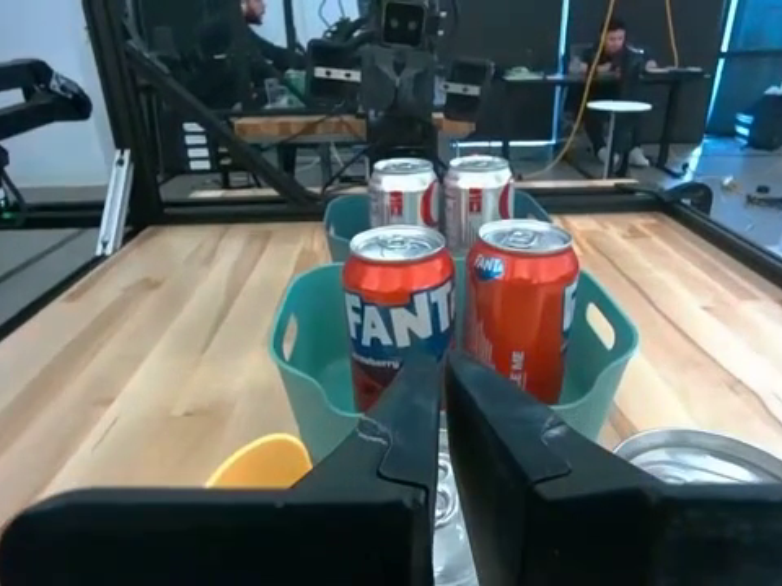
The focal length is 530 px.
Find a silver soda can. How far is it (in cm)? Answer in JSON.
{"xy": [401, 186], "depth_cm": 46.9}
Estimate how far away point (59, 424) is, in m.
0.358
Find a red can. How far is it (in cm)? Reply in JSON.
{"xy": [522, 261], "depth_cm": 29.0}
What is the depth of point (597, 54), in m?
3.792
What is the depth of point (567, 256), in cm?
29.5
